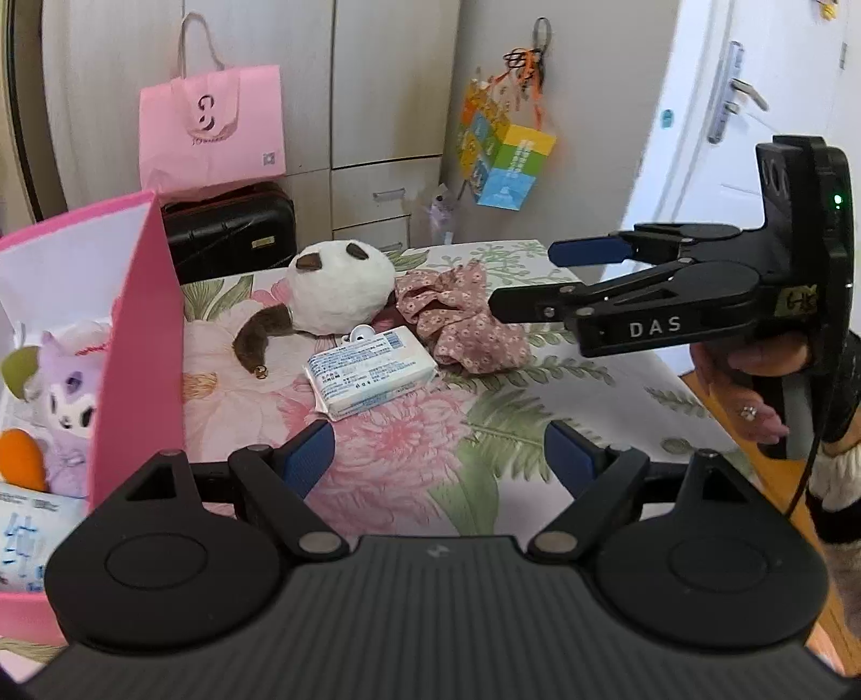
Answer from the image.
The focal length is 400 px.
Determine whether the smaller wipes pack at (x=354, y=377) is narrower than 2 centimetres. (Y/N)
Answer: N.
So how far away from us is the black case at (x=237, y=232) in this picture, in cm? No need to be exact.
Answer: The black case at (x=237, y=232) sits about 70 centimetres away.
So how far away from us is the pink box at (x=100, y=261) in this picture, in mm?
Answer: 237 millimetres from the camera.
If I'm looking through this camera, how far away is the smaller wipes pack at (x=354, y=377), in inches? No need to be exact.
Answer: Maybe 10 inches.
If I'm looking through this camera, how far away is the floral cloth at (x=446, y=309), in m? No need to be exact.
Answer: Estimated at 0.28 metres.
